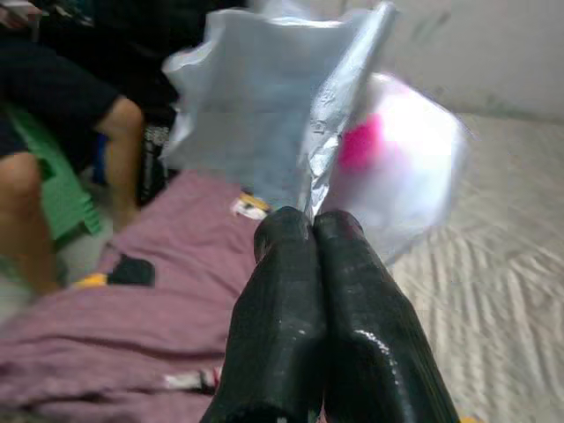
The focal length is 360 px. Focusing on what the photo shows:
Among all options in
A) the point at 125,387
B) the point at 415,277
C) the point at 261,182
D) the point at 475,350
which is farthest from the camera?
the point at 415,277

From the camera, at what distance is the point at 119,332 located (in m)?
0.449

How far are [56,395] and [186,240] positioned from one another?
1.019 ft

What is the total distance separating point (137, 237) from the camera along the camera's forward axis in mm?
666

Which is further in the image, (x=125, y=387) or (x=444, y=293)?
(x=444, y=293)

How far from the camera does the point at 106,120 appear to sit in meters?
1.018

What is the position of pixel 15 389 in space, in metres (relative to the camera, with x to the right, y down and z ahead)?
(-0.298, 0.201, 0.409)

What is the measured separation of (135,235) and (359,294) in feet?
2.211

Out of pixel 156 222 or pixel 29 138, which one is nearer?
pixel 156 222

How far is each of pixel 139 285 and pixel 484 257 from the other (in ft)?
2.024

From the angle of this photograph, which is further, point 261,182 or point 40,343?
point 40,343

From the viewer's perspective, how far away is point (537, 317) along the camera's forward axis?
1.869 ft

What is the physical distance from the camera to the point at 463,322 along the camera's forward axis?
55.7cm

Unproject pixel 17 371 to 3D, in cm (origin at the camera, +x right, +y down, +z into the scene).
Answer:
(-30.3, 18.6, 41.8)

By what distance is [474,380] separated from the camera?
482 millimetres

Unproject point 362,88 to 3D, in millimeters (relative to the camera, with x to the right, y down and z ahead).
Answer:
(26, -38, 113)

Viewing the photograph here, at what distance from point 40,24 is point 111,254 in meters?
0.826

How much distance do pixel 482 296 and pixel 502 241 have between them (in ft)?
0.598

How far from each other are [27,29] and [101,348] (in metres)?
0.940

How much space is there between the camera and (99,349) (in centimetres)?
43.4

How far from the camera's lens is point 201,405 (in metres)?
0.394

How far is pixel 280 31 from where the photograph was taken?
0.118m

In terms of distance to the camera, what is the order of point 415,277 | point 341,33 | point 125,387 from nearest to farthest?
point 341,33
point 125,387
point 415,277
